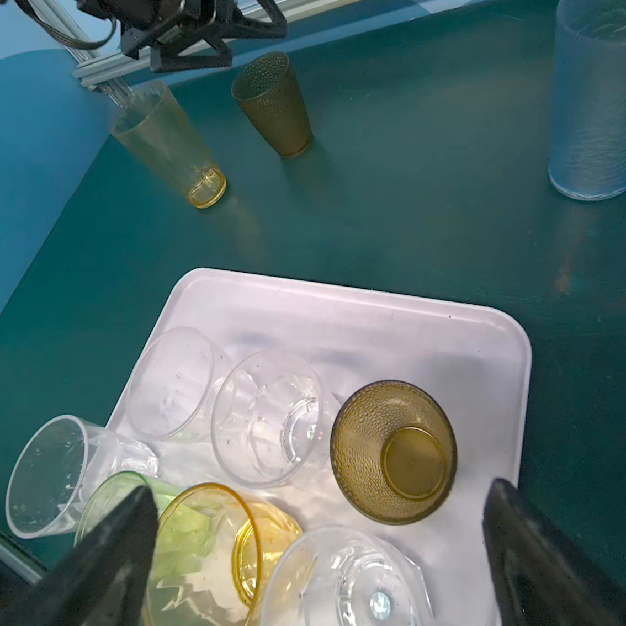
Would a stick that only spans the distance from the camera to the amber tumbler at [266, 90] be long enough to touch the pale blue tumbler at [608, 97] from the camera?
Yes
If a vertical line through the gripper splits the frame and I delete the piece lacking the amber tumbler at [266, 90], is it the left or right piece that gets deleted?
Right
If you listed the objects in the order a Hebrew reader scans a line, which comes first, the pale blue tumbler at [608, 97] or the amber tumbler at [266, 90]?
The pale blue tumbler
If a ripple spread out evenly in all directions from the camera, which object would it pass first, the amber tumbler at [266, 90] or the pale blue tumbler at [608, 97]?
The pale blue tumbler
